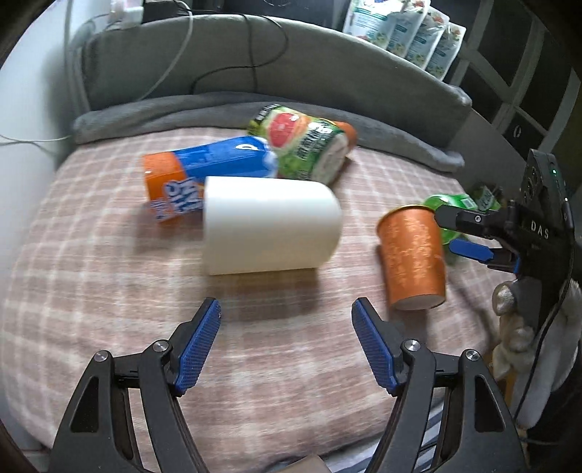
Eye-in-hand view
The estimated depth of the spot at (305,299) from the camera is 17 centimeters.
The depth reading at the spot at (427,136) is 40 centimeters.
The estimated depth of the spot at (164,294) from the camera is 15 centimeters.
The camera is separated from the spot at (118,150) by 24 centimeters.
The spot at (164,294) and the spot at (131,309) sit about 3 centimeters from each other.
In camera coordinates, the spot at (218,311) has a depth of 11 centimeters.
